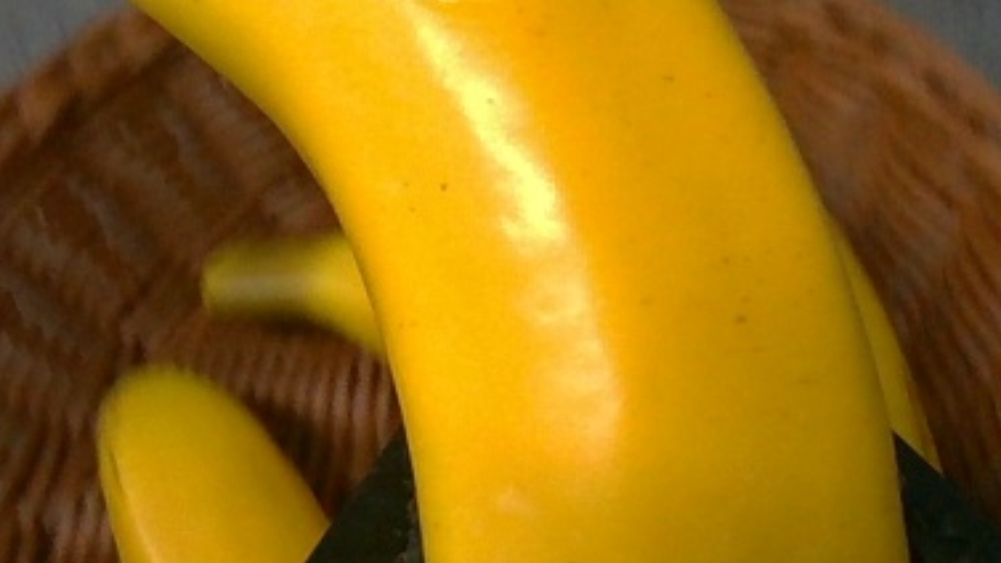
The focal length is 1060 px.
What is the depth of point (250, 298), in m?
0.23
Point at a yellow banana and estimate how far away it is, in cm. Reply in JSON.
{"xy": [221, 521], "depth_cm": 17.4}
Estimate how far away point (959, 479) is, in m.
0.20
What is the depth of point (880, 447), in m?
0.08
